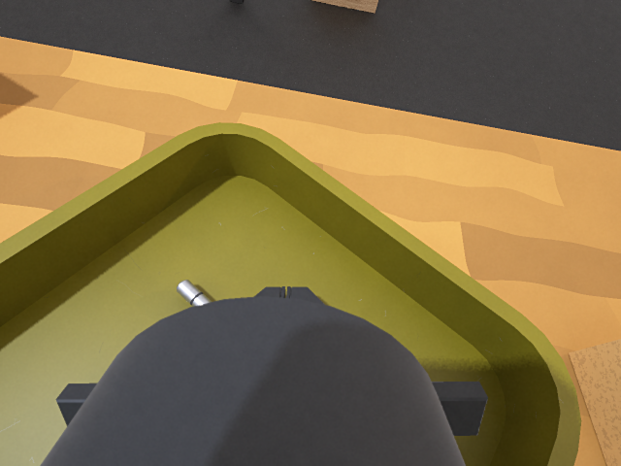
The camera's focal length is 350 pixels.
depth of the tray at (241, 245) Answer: 0.16 meters.
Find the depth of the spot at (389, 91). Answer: 1.55 meters.
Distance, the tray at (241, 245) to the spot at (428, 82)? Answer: 1.73 meters.
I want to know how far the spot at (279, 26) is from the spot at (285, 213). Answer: 1.81 meters.
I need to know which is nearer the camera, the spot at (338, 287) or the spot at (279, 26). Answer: The spot at (338, 287).
